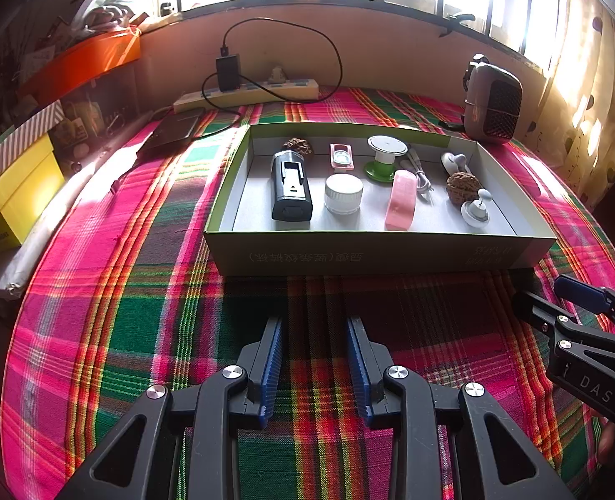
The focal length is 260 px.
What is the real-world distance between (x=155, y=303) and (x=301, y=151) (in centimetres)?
16.3

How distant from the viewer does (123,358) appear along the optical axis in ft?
0.362

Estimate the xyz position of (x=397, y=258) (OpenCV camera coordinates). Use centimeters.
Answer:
(4.9, 0.4, 13.4)

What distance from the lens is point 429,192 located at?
206 millimetres

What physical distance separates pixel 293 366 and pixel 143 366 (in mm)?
84

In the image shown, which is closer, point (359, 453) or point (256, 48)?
point (359, 453)

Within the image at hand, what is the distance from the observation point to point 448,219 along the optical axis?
0.183m

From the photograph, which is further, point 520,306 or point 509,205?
point 509,205

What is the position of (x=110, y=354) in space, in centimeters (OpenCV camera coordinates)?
(-11.9, 6.1, 11.0)

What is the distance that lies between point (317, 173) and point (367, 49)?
42.2 centimetres

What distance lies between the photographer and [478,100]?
0.268m

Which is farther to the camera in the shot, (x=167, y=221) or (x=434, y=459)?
(x=167, y=221)

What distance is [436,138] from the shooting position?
221mm

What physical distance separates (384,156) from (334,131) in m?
0.057

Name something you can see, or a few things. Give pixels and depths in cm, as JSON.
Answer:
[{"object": "pink case", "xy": [401, 199], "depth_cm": 16.1}, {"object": "power strip", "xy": [246, 93], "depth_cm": 36.6}, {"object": "dark flat case", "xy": [172, 131], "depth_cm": 28.8}, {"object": "white knob", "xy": [476, 211], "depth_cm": 16.6}, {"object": "white jar", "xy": [342, 194], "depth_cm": 16.9}, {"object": "green-based lid", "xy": [384, 156], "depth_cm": 19.6}]

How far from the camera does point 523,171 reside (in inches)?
10.73

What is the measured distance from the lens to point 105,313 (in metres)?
0.128

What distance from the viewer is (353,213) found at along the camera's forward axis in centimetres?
18.3
